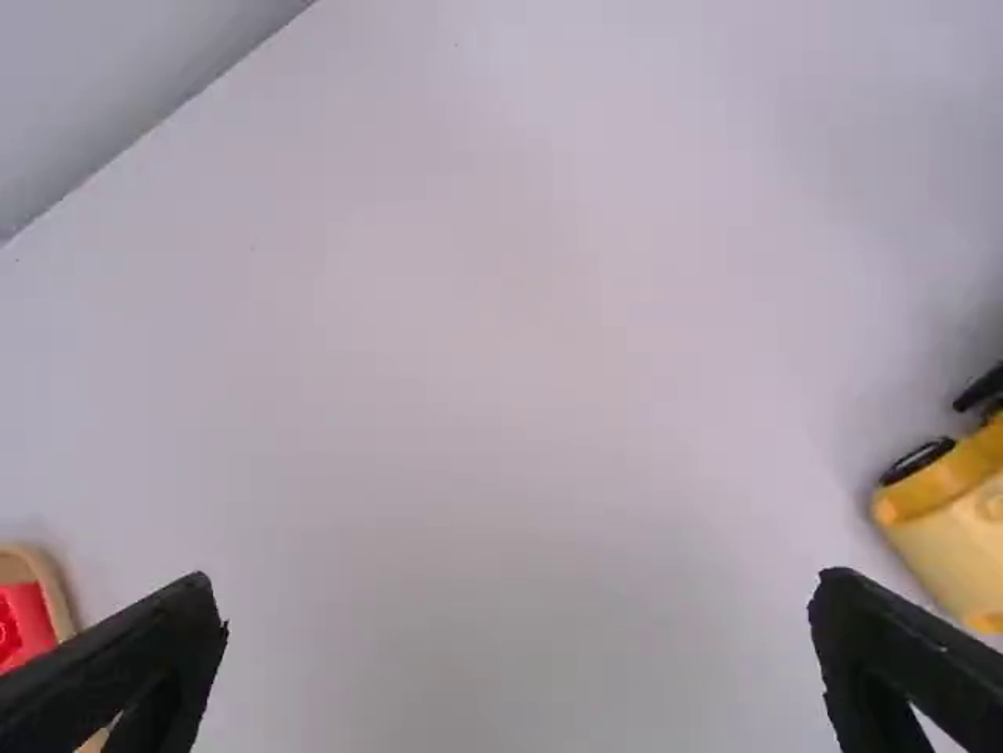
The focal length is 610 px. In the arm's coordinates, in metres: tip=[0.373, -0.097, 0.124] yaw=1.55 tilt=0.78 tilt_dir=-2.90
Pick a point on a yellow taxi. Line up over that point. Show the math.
Yellow taxi: at (956, 526)
Spot straight below the gripper: (619, 580)
Offset right in the image ≈ 0.108 m
Offset up in the image ≈ 0.016 m
Image right, in the arm's axes = (cos(yaw), sin(yaw)) = (cos(1.55), sin(1.55)) = (0.021, 1.000)
Image up, in the arm's axes = (-sin(yaw), cos(yaw)) = (-1.000, 0.021)
Move = offset right × image right + offset up × image up = 0.108 × (0.021, 1.000) + 0.016 × (-1.000, 0.021) = (-0.014, 0.108) m
New position = tip + move = (0.373, -0.097) + (-0.014, 0.108) = (0.359, 0.011) m
Distance to move = √((-0.014)² + 0.108²) = 0.109 m
Lined up to begin with (within 0.02 m)? 0.109 ≥ 0.02, so no
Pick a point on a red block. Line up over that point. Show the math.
Red block: at (24, 623)
Spot straight below the gripper: (619, 580)
Offset right in the image ≈ -0.263 m
Offset up in the image ≈ -0.017 m
Image right, in the arm's axes = (cos(yaw), sin(yaw)) = (cos(1.55), sin(1.55)) = (0.021, 1.000)
Image up, in the arm's axes = (-sin(yaw), cos(yaw)) = (-1.000, 0.021)
Move = offset right × image right + offset up × image up = -0.263 × (0.021, 1.000) + (-0.017) × (-1.000, 0.021) = (0.011, -0.263) m
New position = tip + move = (0.373, -0.097) + (0.011, -0.263) = (0.384, -0.360) m
Distance to move = √(0.011² + (-0.263)²) = 0.263 m
Lined up to begin with (within 0.02 m)? 0.263 ≥ 0.02, so no
